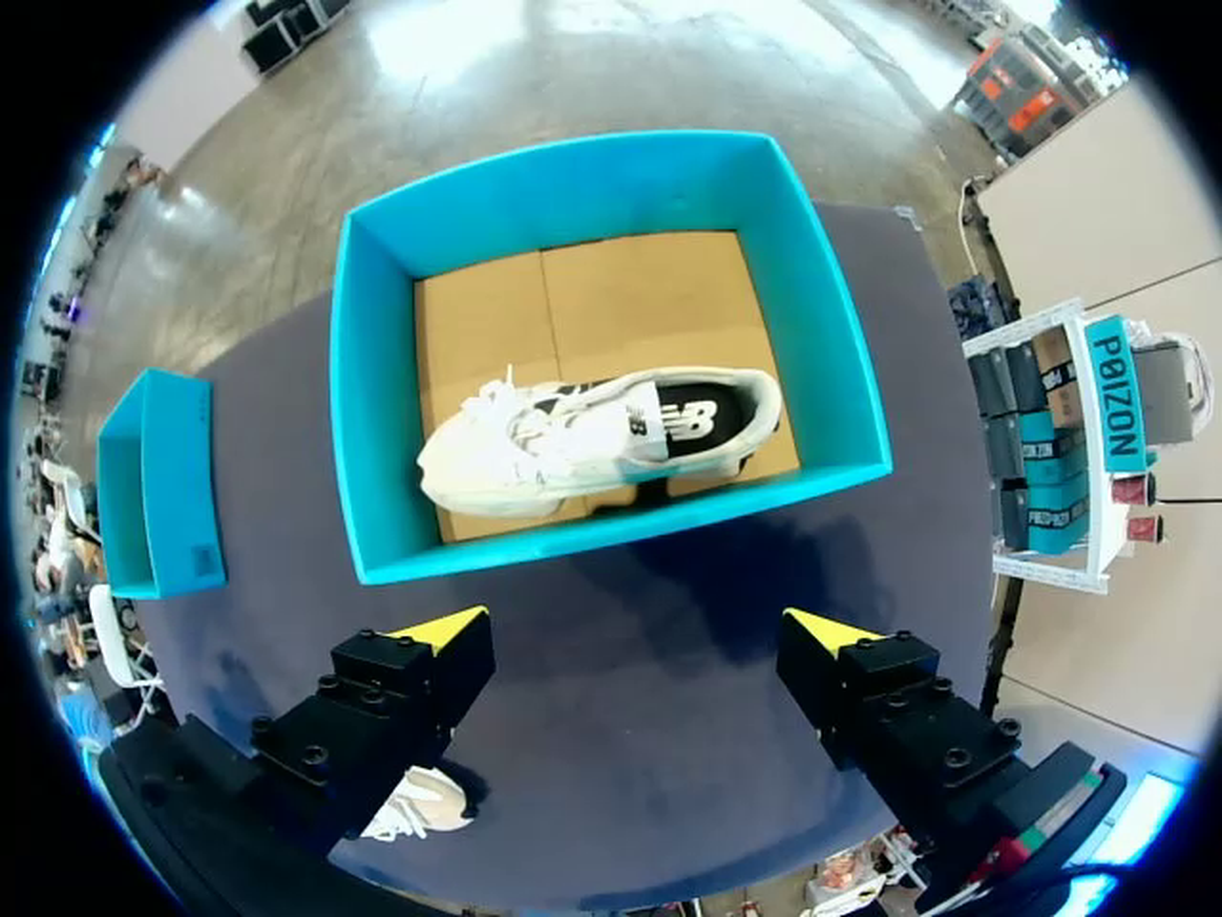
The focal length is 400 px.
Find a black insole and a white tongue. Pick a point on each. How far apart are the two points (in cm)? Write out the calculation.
Black insole: at (701, 411), depth ≈ 31.9 cm
White tongue: at (613, 428), depth ≈ 26.2 cm
Gap across the image ≈ 7.0 cm
Depth gap = 31.9 - 26.2 = 5.7 cm
Total distance = sqrt(gap across the image^2 + depth gap^2) = sqrt(7.0^2 + 5.7^2) = 9.0 cm
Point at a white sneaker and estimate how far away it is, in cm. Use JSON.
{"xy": [524, 449], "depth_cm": 27.3}
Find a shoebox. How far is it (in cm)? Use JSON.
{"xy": [548, 201], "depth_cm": 29.3}
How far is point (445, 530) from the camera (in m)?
0.35
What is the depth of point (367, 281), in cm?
25.6
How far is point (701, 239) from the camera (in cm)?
37.5
